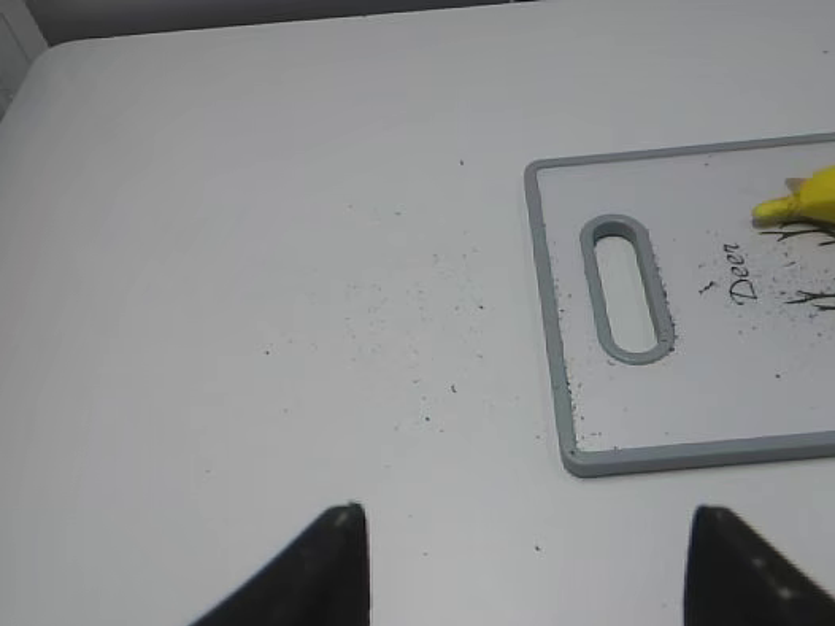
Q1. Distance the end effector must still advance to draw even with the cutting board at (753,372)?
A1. 266 mm

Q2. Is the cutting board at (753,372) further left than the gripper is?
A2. no

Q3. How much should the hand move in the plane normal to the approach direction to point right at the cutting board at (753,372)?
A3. right 117 mm / down 72 mm

